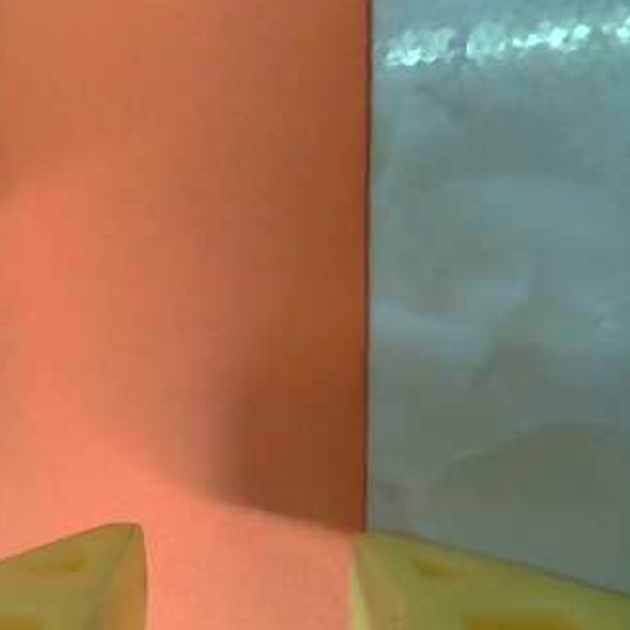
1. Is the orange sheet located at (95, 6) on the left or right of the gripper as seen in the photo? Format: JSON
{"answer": "left"}
